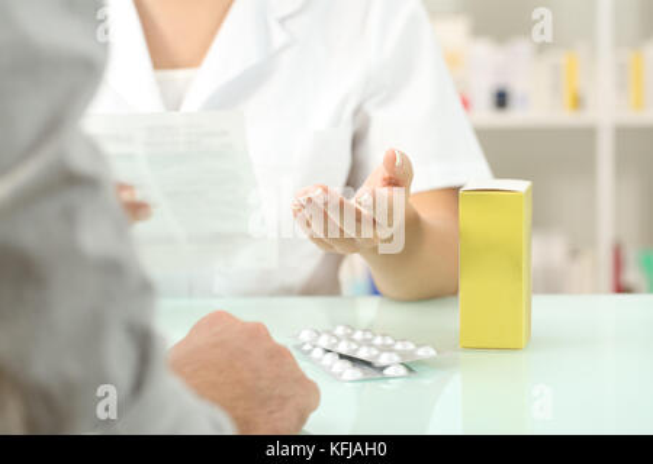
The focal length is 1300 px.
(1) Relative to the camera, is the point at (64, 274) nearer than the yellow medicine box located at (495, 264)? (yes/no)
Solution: Yes
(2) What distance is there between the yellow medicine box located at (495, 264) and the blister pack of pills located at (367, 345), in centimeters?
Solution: 11.9 centimeters
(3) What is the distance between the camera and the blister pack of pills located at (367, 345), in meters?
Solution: 0.983 meters
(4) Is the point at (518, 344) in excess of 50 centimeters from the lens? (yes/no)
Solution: Yes
